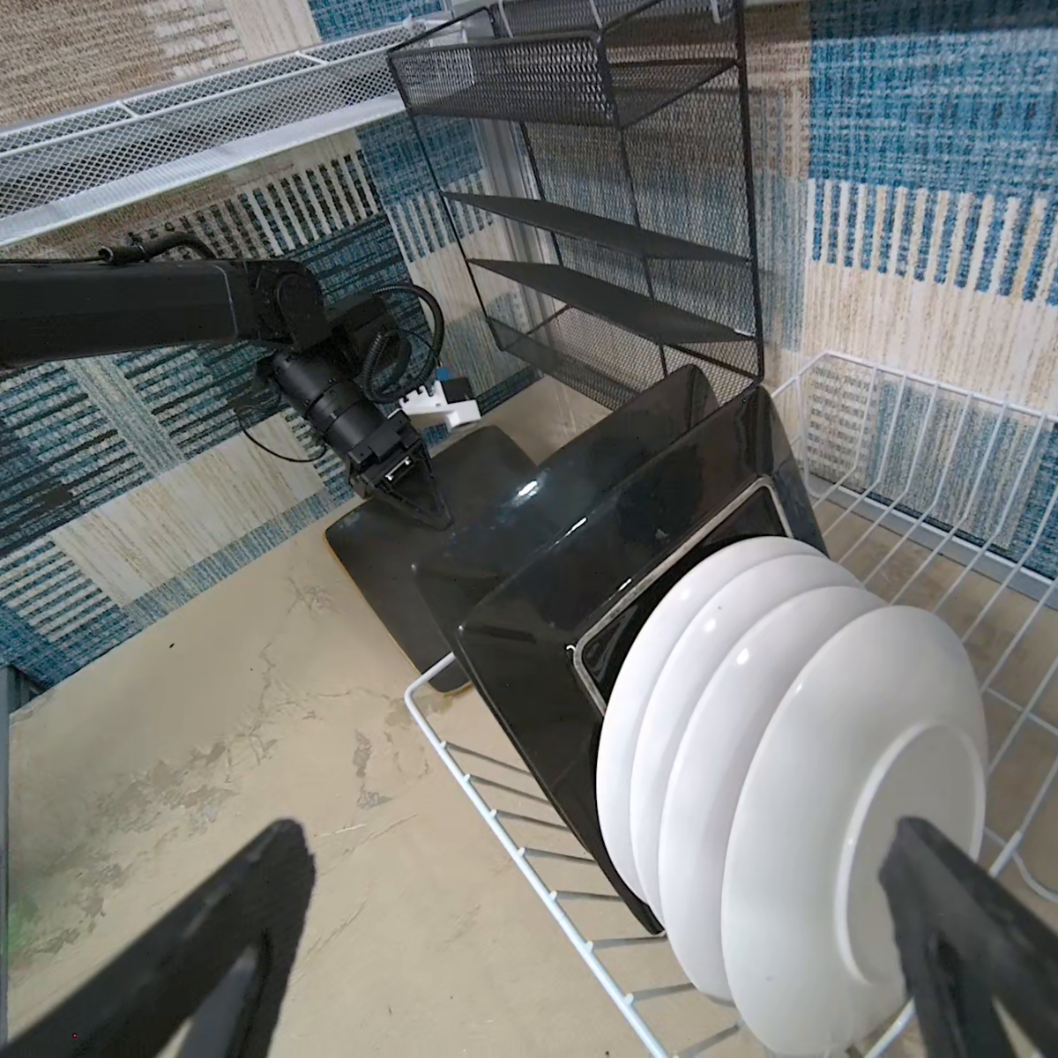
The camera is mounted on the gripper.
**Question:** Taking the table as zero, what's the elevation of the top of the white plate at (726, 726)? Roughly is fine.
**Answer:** 18 cm.

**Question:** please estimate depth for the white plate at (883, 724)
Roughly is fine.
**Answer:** 25 cm.

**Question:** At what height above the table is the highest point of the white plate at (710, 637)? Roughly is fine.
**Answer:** 18 cm.

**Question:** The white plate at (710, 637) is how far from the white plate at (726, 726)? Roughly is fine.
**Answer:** 4 cm.

